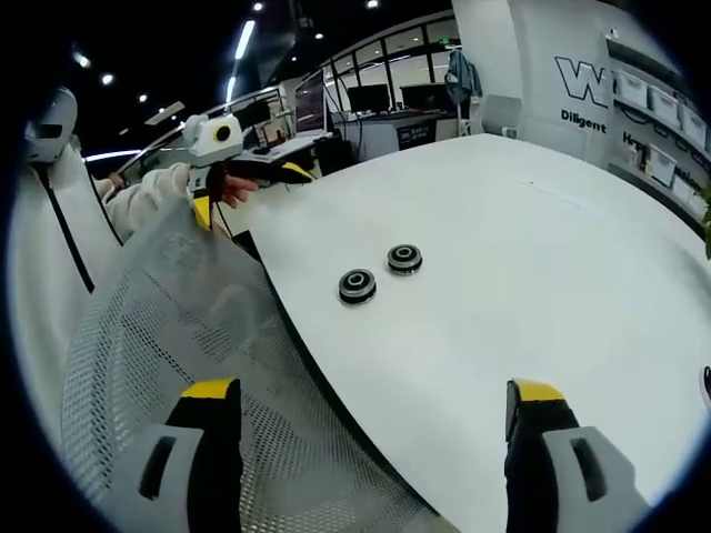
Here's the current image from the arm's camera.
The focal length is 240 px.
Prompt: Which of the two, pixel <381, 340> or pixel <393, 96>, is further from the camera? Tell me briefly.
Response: In this photo, of pixel <381, 340> and pixel <393, 96>, the more distant one is pixel <393, 96>.

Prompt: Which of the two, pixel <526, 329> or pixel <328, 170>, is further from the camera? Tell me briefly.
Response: In this photo, of pixel <526, 329> and pixel <328, 170>, the more distant one is pixel <328, 170>.

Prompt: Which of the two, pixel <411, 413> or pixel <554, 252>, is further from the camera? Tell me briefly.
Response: In this photo, of pixel <411, 413> and pixel <554, 252>, the more distant one is pixel <554, 252>.

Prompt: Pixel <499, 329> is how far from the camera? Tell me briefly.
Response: The camera is separated from pixel <499, 329> by 8.1 in.

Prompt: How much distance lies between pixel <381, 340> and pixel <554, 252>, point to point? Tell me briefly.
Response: The segment joining pixel <381, 340> and pixel <554, 252> has a length of 11.2 in.

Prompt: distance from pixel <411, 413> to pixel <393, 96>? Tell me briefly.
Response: The vector from pixel <411, 413> to pixel <393, 96> has a length of 178.6 in.

